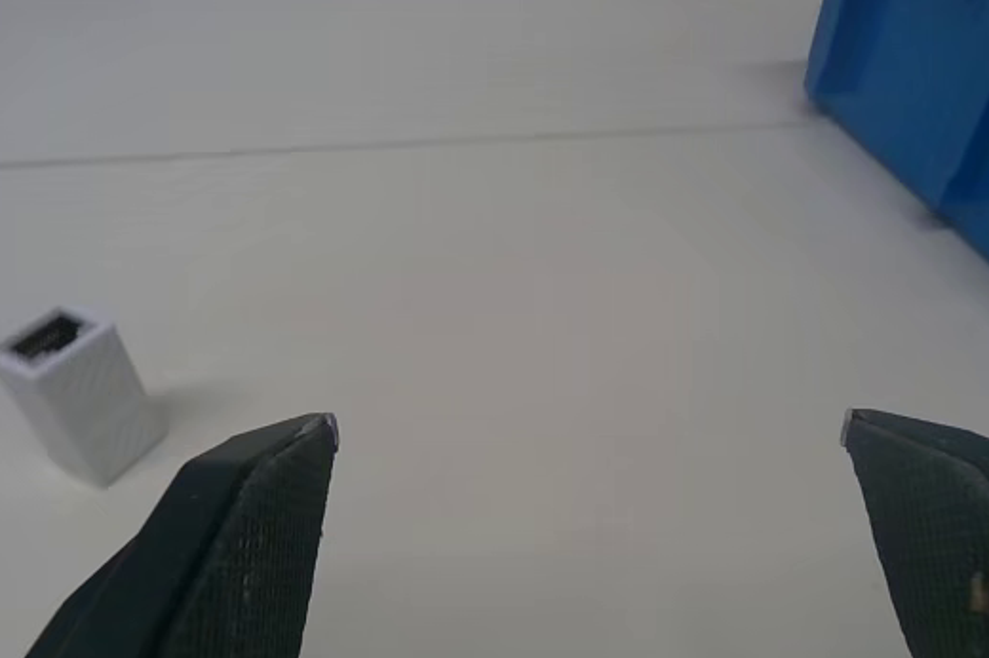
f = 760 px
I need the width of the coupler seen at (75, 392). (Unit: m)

Just about 0.027 m.

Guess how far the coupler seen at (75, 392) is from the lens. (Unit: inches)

6.9 in or so.

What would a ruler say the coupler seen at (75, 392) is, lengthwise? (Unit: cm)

4.2 cm, roughly.

